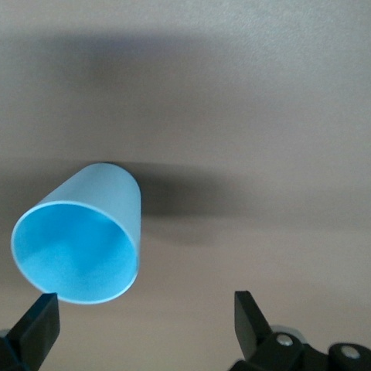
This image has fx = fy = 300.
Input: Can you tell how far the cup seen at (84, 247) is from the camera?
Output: About 22.8cm from the camera.
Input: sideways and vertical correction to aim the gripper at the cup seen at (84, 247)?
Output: Translate 5.2cm to the left and 0.6cm up.
